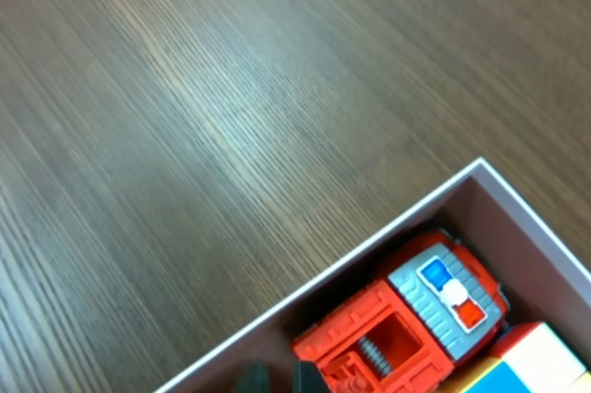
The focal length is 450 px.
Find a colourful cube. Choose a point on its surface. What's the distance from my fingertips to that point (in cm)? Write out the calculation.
Where the fingertips would meet: at (282, 380), depth ≈ 9.5 cm
Colourful cube: at (530, 349), depth ≈ 18.5 cm
Ahead = object depth - fingertip depth = 18.5 - 9.5 = 9.0 cm
Right of the fingertips ≈ 10.2 cm
Down from the fingertips ≈ 2.1 cm
Distance = sqrt(ahead^2 + right^2 + down^2) = sqrt(9.0^2 + 10.2^2 + 2.1^2) = 13.8 cm
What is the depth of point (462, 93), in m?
0.276
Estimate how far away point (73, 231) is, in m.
0.268
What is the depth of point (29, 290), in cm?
26.0
